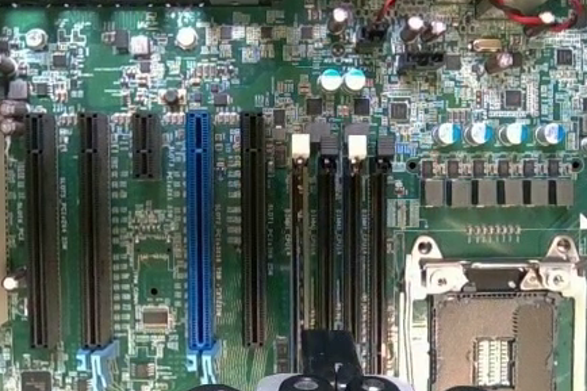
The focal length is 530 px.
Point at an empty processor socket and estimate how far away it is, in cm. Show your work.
Pixel: (492, 338)
Edges: (432, 347), (553, 352)
Size in the image = sqrt((553 - 432)**2 + (352 - 347)**2) = 121 px
Physical size ~ 4.9 cm
Distance = focal length * physical size / size in the image = 530 * 4.9 / 121 = 21.5 cm
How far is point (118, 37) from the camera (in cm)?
20.7
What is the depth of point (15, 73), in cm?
20.6
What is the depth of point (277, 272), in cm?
21.1
